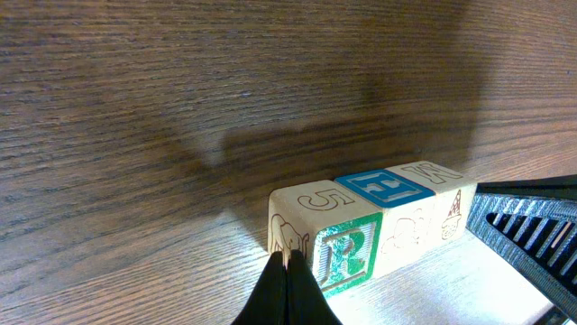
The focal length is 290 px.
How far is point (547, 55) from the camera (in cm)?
18.9
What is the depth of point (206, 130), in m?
0.093
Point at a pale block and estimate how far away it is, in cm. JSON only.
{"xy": [325, 221], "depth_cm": 9.4}
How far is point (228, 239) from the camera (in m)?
0.111
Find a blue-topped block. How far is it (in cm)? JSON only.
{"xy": [380, 185], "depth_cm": 12.1}
